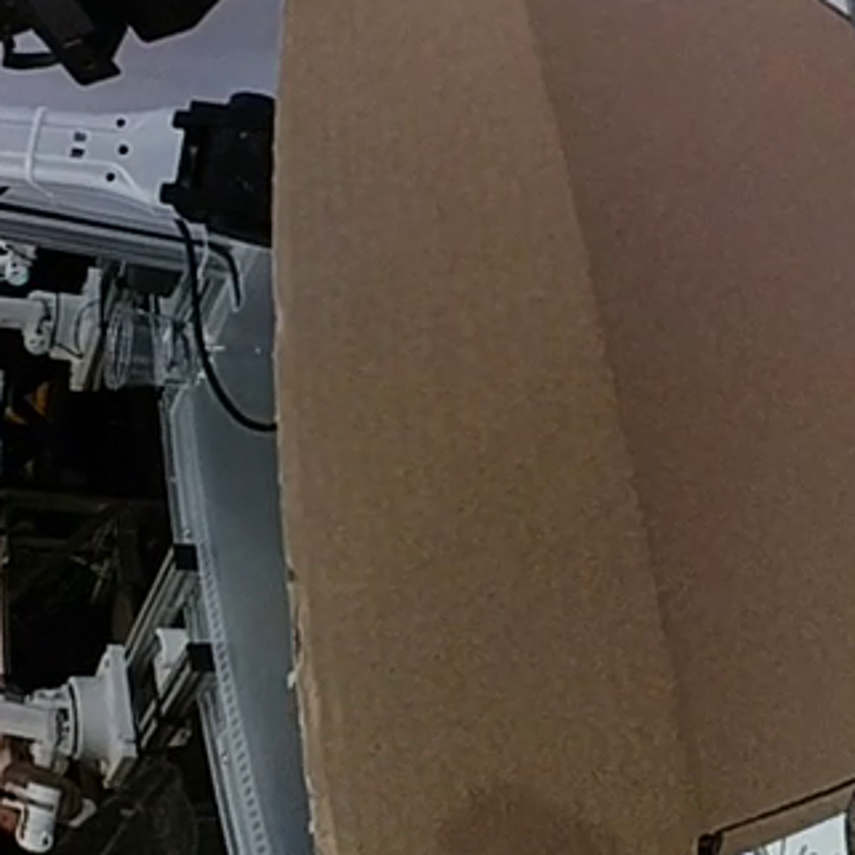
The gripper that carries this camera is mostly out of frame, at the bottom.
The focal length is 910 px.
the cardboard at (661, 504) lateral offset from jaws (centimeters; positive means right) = 2.4
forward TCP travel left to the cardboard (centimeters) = 5.7
